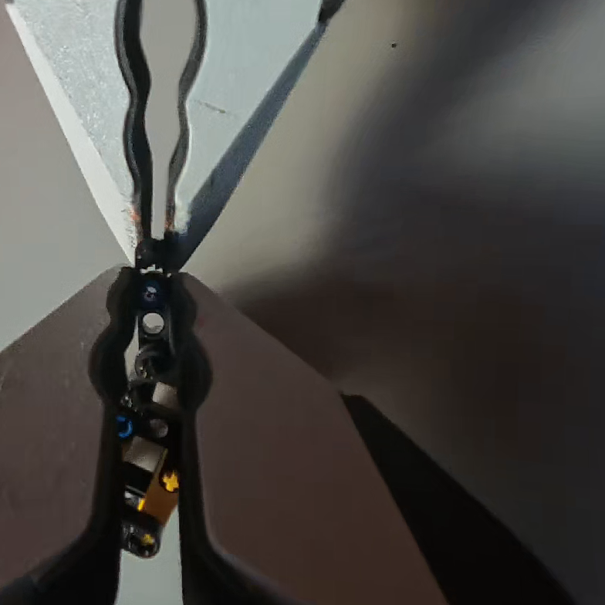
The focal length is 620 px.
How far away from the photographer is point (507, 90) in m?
0.188

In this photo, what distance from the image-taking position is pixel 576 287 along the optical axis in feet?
0.542

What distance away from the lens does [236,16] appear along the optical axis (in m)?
0.118

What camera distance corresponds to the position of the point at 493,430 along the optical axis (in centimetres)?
15.7

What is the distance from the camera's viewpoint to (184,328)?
0.114 meters

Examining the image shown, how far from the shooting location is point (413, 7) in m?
0.205
